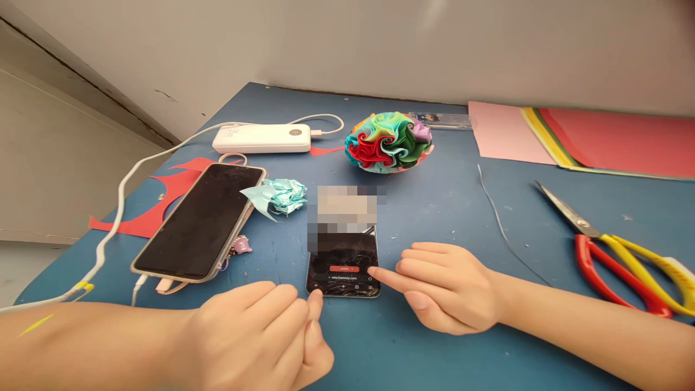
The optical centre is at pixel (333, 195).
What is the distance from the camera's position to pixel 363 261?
18.6 centimetres

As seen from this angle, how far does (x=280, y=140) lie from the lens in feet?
0.897

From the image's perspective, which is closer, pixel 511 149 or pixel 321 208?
pixel 321 208

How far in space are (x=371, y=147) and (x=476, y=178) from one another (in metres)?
0.199

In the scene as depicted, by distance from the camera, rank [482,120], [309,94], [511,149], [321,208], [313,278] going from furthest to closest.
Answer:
[309,94], [482,120], [511,149], [321,208], [313,278]

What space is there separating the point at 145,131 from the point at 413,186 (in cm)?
115.2

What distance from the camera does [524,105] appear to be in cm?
37.1

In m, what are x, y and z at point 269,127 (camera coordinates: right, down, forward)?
(-0.106, -0.148, 0.283)

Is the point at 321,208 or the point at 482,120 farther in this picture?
the point at 482,120

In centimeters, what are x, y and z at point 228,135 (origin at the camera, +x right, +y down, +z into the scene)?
(-16.8, -12.8, 27.4)

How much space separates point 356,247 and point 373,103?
41.2 cm

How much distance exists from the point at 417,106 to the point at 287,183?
0.386 meters

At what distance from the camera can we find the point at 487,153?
11.77 inches

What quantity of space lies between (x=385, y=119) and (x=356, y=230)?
0.561 feet

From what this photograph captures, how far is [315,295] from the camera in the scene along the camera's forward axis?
0.149 meters

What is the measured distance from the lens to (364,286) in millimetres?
173

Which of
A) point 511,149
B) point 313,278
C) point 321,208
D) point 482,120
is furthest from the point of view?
point 482,120

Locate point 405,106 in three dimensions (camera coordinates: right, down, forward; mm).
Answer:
(160, -263, 384)

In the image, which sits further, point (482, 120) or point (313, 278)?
point (482, 120)

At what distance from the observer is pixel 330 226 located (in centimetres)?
20.9

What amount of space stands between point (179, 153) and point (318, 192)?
0.819 feet

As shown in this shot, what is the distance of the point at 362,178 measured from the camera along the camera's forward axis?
0.262m

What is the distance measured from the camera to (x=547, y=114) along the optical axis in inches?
14.13
